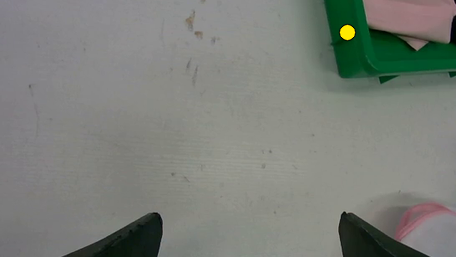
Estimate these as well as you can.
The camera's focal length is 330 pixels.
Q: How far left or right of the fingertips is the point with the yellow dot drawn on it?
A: 9 centimeters to the right
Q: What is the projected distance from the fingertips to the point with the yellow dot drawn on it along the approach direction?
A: 23 centimeters
